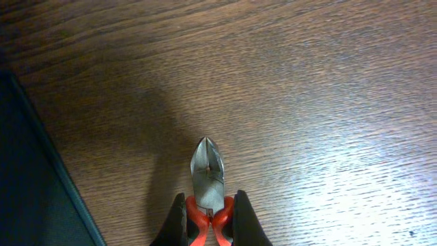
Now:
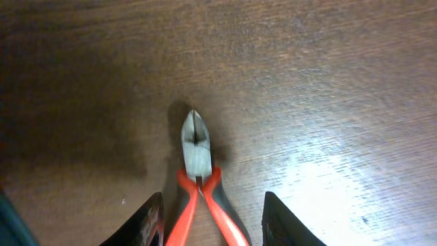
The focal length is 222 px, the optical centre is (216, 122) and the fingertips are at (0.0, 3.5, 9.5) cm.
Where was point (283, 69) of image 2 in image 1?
[320, 84]
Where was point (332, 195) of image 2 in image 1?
[372, 205]
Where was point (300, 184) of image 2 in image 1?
[339, 193]
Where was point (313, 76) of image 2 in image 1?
[350, 89]
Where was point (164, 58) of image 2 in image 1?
[212, 79]
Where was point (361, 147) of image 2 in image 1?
[402, 158]
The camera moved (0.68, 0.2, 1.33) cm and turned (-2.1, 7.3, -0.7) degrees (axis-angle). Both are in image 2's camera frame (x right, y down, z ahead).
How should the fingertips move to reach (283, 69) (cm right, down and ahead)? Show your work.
Match in image 1: (320, 84)
Lens distortion: small
Without the rotation = (320, 84) rotated by (2.1, -7.3, 0.7) degrees = (288, 79)
Shift in y = 79 - 69 = 10 px
Pixels from centre = 79 - 122 = -43 px
Depth = (focal length * move down - pixels from centre * move ahead) / shift = (222 * 0.2 - (-43) * 1.33) / 10 = (44.4 - (-57.19)) / 10 = 101.59 / 10 = 10.2 cm
Right of the camera = (x - centre x) * depth / focal length = (283 - 216) * 10.2 / 222 = 3.1 cm
Down from the camera = (y - centre y) * depth / focal length = (69 - 122) * 10.2 / 222 = -2.4 cm
Offset = (right, down, depth) - fingertips = (3.1, -2.4, 10.2) - (0.0, 3.5, 9.5) = (3.1, -5.9, 0.7) cm
Between the fingers? no
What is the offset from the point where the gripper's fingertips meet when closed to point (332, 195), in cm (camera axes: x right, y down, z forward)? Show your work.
Match in image 1: (372, 205)
Lens distortion: small
Without the rotation = (372, 205) rotated by (2.1, -7.3, 0.7) degrees = (331, 192)
Shift in y = 192 - 195 = -3 px, too small to triangulate
Estimated depth ~ 12.5 cm
Right of the camera = (x - centre x) * depth / focal length = (332 - 216) * 12.5 / 222 = 6.5 cm
Down from the camera = (y - centre y) * depth / focal length = (195 - 122) * 12.5 / 222 = 4.1 cm
Offset = (right, down, depth) - fingertips = (6.5, 4.1, 12.5) - (0.0, 3.5, 9.5) = (6.5, 0.6, 3.0) cm
Between the fingers? no
